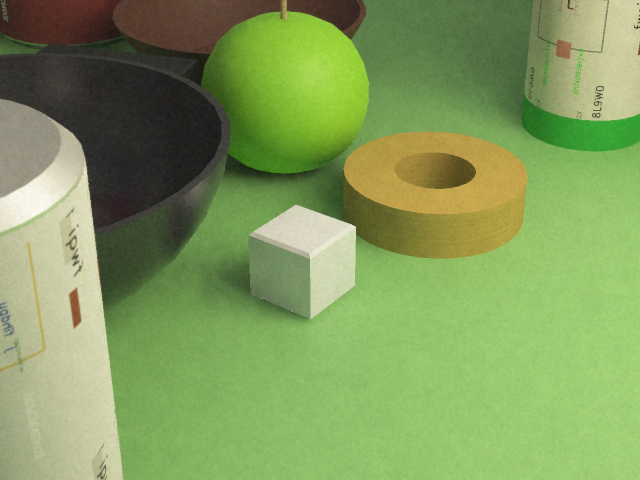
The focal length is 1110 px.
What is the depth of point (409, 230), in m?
0.41
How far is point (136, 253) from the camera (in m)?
0.33
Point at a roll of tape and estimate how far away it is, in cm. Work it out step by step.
Pixel: (434, 212)
Edges: (343, 195), (525, 195)
Size in pixels = 525 − 343 = 182 px
True size ≈ 7.0 cm
Depth = focal length × true size ÷ size in pixels = 1110 × 7.0 ÷ 182 = 42.7 cm
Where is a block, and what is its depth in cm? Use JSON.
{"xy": [302, 261], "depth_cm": 36.9}
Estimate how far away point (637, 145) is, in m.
0.50
